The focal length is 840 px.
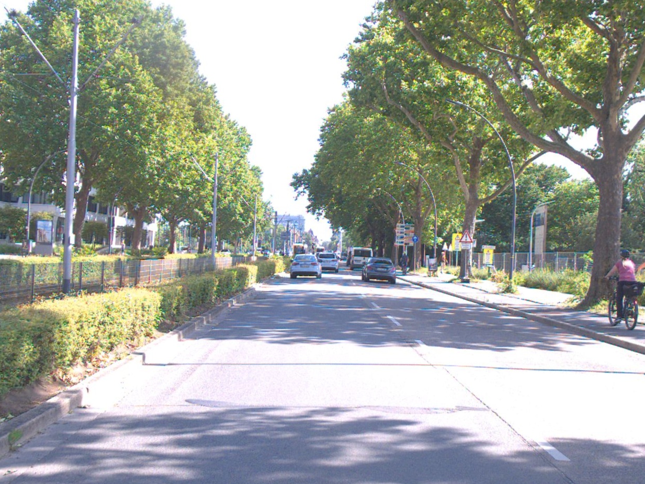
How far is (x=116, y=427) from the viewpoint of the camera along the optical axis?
7665mm

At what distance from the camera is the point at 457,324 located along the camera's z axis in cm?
2046

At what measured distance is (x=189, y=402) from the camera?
886 cm

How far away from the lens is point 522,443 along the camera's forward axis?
7061mm

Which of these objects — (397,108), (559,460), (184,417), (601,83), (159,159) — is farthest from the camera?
(159,159)

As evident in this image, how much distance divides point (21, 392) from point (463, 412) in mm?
4249

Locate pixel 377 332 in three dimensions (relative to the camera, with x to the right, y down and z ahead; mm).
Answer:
(1122, 1746, 17103)

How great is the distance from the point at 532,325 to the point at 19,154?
198ft

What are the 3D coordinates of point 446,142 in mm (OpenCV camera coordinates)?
(7082, -5436, 48146)

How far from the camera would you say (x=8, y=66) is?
69.8m

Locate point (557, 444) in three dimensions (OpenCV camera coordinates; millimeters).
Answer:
(1993, 1639, 7137)

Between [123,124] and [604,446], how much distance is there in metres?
67.5

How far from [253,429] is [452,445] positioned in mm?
1747

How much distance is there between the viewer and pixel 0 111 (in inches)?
2673

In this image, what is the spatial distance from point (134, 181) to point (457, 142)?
3847 centimetres

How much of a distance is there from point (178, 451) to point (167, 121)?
68.7 metres

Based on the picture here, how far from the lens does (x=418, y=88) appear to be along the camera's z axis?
137ft

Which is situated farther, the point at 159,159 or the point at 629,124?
the point at 159,159

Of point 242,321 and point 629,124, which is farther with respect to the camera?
point 629,124

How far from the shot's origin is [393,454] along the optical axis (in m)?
6.54

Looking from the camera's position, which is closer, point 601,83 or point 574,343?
point 574,343

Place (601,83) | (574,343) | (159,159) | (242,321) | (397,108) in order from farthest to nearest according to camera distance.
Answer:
(159,159), (397,108), (601,83), (242,321), (574,343)

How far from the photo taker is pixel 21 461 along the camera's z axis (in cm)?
637
